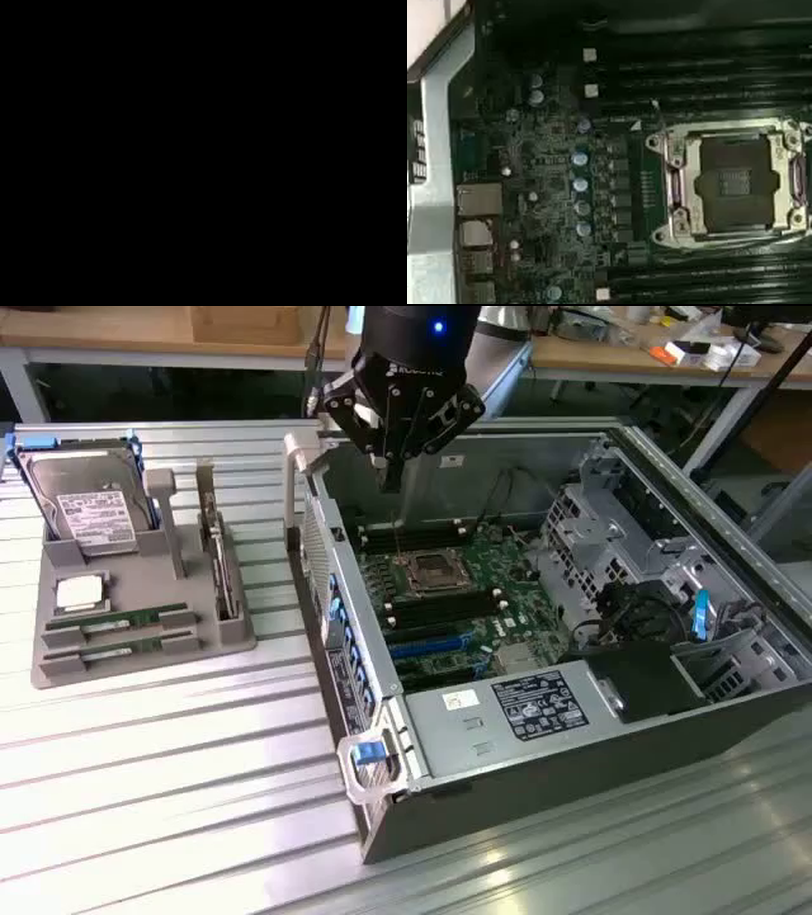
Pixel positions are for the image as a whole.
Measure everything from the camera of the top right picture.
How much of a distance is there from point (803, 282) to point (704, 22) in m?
0.16

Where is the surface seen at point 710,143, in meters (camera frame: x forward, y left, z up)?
(0.362, -0.059, 0.004)

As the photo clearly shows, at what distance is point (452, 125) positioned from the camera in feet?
0.74

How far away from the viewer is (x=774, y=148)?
14.36 inches

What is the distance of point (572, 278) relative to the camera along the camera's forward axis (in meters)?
0.35

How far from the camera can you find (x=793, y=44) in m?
0.37

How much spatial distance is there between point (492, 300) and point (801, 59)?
0.23 m

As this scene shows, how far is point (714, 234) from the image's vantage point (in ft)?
1.18

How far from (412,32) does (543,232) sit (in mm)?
173

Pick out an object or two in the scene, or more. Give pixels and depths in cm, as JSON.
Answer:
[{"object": "processor socket", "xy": [728, 185], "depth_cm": 36.1}, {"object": "motherboard", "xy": [548, 160], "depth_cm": 35.3}]

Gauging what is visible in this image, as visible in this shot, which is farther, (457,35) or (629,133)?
(629,133)

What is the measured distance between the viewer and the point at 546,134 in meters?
0.35

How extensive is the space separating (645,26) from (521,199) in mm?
124

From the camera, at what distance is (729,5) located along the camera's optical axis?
33.4cm

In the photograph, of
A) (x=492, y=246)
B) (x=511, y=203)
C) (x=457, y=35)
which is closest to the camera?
(x=457, y=35)

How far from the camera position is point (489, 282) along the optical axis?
0.33m

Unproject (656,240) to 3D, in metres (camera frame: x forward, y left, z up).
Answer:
(0.355, -0.027, -0.053)

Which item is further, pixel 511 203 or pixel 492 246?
pixel 511 203
